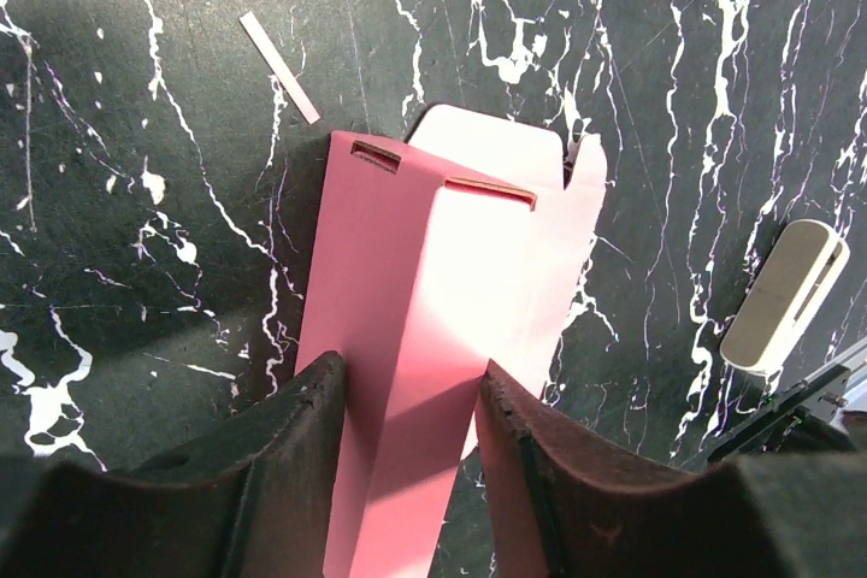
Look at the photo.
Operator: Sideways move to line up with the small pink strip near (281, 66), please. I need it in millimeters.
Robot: left: 38
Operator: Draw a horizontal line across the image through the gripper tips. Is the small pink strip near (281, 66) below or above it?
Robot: above
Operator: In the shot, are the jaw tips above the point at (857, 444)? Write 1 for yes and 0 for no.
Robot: 1
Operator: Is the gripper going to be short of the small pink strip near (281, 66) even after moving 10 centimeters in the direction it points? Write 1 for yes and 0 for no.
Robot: 0
